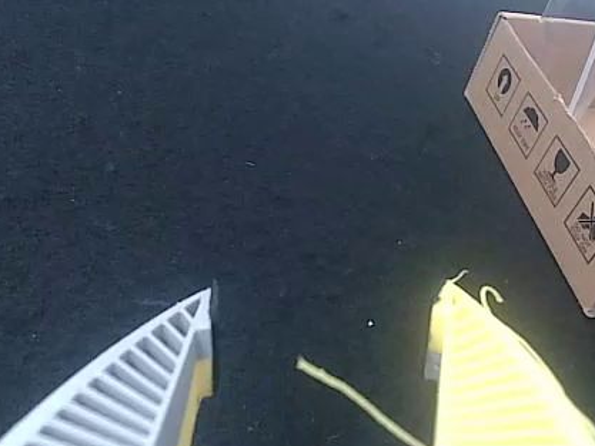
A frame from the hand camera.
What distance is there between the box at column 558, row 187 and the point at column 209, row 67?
7.0 inches
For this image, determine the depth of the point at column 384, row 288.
10.1 inches
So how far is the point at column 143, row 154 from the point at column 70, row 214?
1.7 inches
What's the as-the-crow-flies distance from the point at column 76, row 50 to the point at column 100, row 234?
4.7 inches
